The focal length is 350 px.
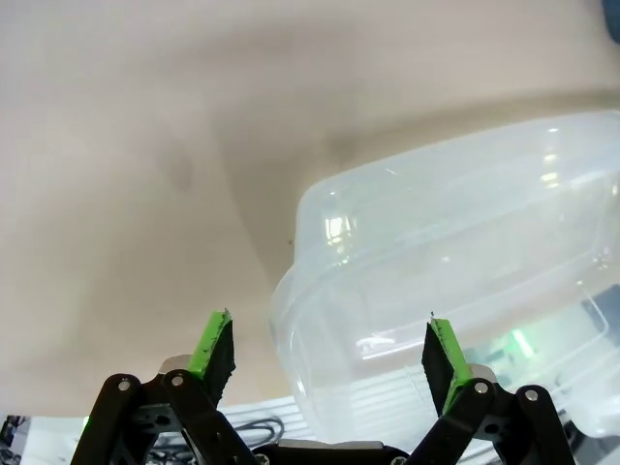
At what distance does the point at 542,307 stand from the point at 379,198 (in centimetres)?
21.8

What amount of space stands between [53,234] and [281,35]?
0.584 ft

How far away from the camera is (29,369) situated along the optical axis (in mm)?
238

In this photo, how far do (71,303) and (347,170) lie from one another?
0.21 m

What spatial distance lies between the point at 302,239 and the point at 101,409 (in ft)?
0.48

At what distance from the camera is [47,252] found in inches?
7.29

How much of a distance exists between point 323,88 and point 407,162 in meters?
0.06

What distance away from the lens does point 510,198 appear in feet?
0.69

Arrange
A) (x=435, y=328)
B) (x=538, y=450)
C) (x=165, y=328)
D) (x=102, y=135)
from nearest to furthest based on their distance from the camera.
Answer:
(x=538, y=450)
(x=435, y=328)
(x=102, y=135)
(x=165, y=328)

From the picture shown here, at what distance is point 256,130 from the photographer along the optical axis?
0.17 m

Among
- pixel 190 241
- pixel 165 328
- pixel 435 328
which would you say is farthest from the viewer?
pixel 165 328

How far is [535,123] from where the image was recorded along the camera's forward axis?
18.7 cm

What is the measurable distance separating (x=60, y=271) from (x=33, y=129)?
0.10 meters

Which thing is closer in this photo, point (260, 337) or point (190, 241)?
point (190, 241)

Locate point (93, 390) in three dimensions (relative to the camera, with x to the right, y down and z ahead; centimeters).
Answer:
(-20.0, 14.1, 25.9)

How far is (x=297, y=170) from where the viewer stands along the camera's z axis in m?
0.18

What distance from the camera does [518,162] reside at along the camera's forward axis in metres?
0.20

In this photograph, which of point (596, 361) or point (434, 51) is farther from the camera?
point (596, 361)

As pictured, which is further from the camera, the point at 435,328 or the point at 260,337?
the point at 260,337

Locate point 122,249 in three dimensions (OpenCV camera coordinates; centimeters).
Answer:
(-11.4, 0.7, 19.3)

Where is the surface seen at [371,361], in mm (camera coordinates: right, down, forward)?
(49, 100, 268)

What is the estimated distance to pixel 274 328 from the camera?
0.24 meters

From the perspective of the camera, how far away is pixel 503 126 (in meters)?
0.19
